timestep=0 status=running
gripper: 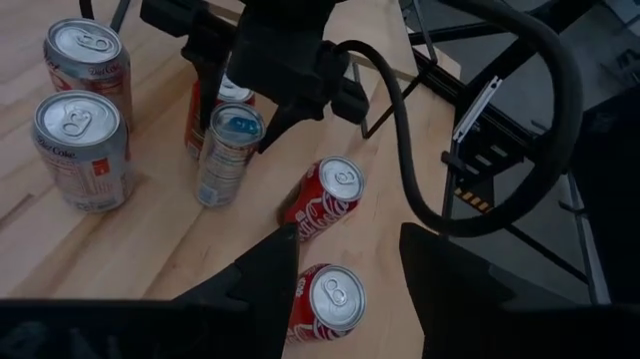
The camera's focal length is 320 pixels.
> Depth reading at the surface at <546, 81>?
359.3 centimetres.
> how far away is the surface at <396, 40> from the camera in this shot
47.6 centimetres.
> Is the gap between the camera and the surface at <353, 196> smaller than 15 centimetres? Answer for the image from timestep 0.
No.
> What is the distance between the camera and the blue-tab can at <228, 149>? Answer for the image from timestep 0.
28.9 centimetres.
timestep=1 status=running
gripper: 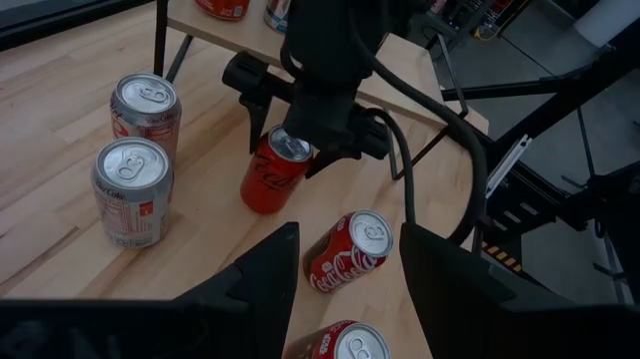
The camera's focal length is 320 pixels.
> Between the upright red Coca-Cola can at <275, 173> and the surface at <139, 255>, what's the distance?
17.3 centimetres.
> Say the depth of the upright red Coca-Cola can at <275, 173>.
36.1 centimetres.
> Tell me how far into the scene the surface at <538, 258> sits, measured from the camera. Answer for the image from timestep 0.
202.9 centimetres.
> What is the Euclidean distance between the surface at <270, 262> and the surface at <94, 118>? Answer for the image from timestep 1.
45.0 centimetres.
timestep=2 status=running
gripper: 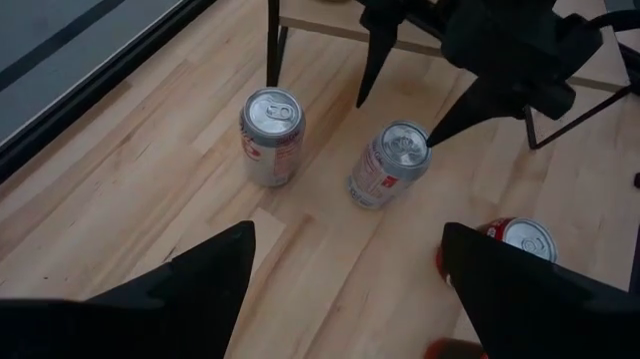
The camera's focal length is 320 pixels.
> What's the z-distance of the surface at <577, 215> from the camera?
46.1 centimetres.
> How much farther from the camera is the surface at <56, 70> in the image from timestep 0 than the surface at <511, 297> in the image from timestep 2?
20.5 centimetres.
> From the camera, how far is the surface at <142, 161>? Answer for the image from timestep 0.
38.0 centimetres.
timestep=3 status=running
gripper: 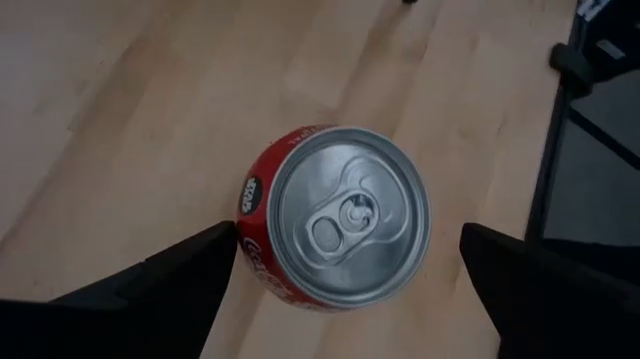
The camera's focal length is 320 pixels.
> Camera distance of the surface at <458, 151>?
27.1 centimetres.
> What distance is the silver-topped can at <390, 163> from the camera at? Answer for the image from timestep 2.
30.8 centimetres.
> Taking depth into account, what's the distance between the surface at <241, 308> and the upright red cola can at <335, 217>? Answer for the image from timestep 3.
13.3 centimetres.
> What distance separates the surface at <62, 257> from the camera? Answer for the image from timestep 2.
34.3 centimetres.
